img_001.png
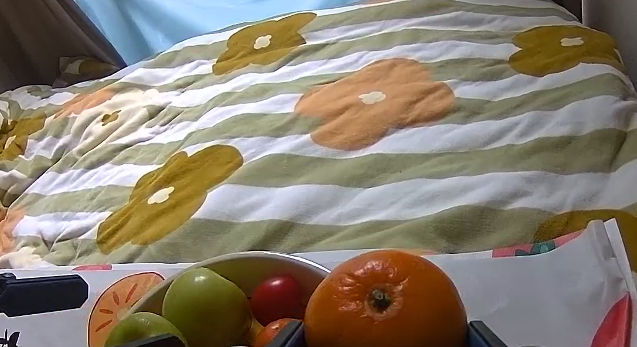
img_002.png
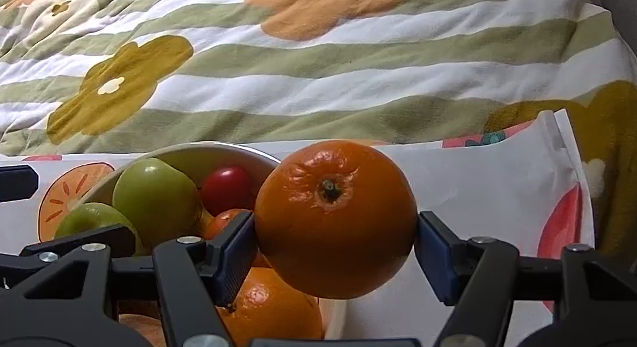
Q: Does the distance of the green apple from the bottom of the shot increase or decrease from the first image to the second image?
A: Increase.
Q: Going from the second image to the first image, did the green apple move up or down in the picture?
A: Down.
